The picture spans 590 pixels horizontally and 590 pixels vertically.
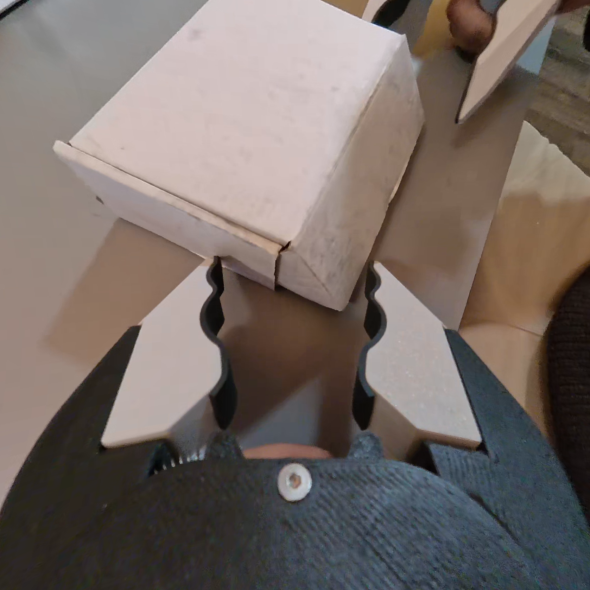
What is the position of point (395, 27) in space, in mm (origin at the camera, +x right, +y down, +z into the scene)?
(70, -186, 191)

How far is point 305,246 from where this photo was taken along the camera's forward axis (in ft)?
0.373

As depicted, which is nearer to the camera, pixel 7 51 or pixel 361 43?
pixel 361 43

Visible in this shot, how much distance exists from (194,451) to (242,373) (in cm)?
8.3

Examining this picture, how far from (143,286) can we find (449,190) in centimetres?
21.0

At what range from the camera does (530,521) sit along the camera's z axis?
4.9 cm

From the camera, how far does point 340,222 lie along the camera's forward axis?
0.429ft

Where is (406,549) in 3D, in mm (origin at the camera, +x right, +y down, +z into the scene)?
(17, 38, 43)

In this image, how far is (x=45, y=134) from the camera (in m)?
0.180

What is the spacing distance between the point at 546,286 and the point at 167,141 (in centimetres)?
32.3

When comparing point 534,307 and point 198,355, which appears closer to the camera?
point 198,355

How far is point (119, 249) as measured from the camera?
0.163 metres

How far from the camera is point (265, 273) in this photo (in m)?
0.137

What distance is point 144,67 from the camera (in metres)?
0.132

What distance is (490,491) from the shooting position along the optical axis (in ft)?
0.174

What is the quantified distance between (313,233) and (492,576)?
0.333ft

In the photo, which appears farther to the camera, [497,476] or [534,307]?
[534,307]
